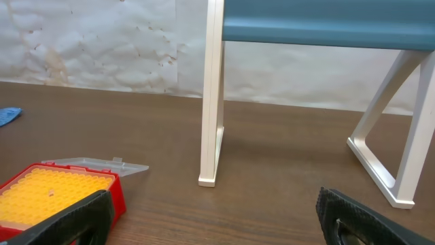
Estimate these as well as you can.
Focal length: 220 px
Relative to the gripper, the box at [58, 190] is on the left.
Depth-wise, along the approach, the box at [58, 190] lies in front of the fingers by 115 mm.
